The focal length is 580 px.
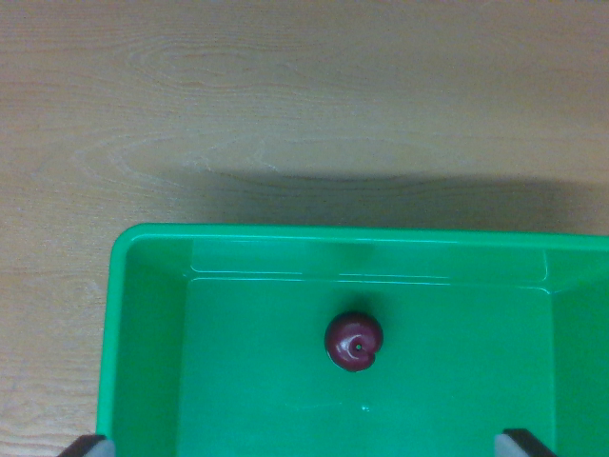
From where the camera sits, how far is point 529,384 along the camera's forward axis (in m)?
0.538

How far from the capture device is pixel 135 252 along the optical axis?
1.430ft

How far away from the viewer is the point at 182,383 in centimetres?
53.5

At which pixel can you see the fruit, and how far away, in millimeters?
[354, 341], 495 millimeters

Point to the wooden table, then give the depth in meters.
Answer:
[285,105], 0.579 meters

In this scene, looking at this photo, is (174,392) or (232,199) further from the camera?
(232,199)

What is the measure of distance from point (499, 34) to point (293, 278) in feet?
1.050

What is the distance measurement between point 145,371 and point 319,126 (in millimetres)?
281

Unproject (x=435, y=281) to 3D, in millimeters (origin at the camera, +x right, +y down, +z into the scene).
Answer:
(120, 44, 551)

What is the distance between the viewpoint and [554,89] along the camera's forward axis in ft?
1.904

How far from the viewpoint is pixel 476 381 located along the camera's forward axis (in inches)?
21.17

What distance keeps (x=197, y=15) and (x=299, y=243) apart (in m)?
0.292

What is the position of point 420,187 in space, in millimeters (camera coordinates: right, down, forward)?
(109, -47, 567)

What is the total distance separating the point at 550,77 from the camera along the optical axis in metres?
0.582

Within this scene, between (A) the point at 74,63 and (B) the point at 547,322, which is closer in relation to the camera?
(B) the point at 547,322

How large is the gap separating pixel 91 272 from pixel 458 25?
0.435 m

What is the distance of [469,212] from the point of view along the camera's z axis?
1.849ft

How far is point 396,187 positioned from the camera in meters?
0.567
